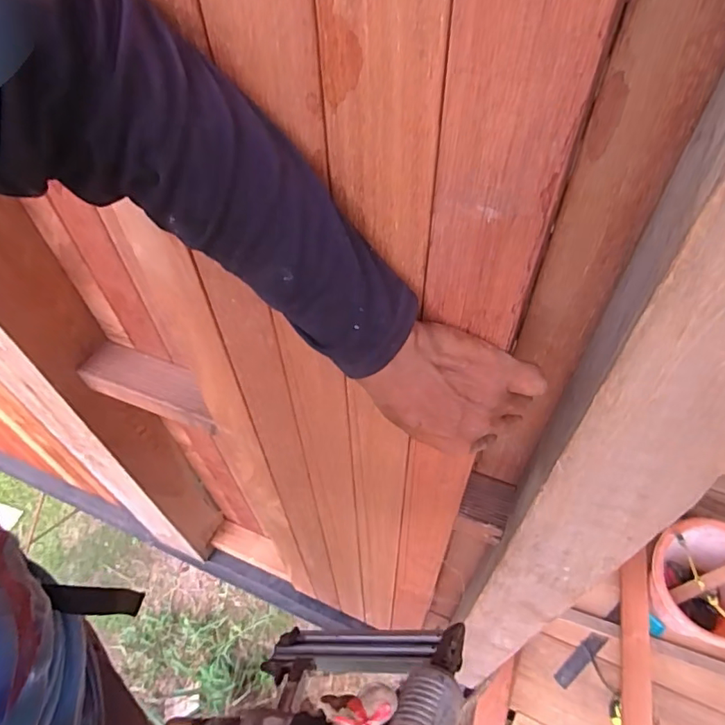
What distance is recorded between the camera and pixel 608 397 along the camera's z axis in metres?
0.313

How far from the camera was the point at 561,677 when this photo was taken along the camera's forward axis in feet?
3.730

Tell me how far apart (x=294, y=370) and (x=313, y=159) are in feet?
0.756

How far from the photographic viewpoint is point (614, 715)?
1.074 m

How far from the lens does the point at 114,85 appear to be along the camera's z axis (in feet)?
0.779

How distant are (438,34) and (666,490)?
12.76 inches

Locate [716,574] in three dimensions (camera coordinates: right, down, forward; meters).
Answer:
(0.826, 0.495, 1.150)

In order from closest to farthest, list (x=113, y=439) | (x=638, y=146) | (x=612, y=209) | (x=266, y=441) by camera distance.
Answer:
(x=638, y=146) < (x=612, y=209) < (x=266, y=441) < (x=113, y=439)

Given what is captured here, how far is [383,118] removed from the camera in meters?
0.276

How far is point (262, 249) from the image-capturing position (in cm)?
29.5

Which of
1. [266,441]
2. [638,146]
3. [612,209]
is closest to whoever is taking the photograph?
[638,146]

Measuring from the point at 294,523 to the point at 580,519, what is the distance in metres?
0.543

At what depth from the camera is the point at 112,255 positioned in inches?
24.63

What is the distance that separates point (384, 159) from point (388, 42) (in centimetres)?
5.8

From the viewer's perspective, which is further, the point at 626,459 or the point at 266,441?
the point at 266,441

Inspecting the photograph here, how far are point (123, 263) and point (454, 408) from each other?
1.527 ft

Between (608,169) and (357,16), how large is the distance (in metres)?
0.180

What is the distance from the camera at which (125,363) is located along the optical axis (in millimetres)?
772

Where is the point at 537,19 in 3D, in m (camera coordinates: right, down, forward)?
(0.073, -0.142, 0.215)

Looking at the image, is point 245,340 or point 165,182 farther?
point 245,340

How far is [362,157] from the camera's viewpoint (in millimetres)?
297

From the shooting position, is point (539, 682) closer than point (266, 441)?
No

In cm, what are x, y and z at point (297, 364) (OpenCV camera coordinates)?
(-6.1, 0.3, 49.0)
